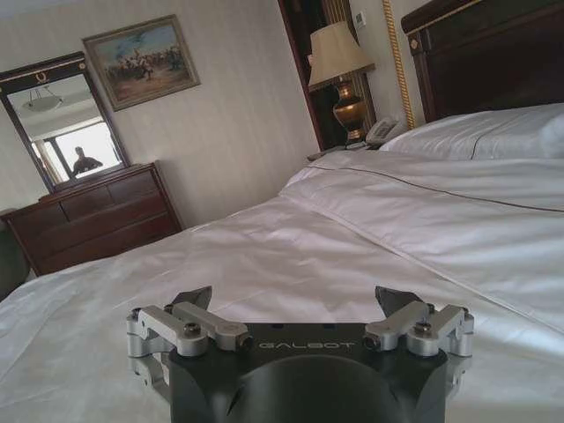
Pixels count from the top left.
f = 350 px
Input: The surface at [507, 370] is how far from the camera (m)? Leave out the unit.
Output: 0.39
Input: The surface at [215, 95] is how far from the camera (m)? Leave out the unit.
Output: 3.21
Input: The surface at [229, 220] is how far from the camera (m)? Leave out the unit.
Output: 1.42
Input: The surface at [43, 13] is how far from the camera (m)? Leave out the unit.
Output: 2.73
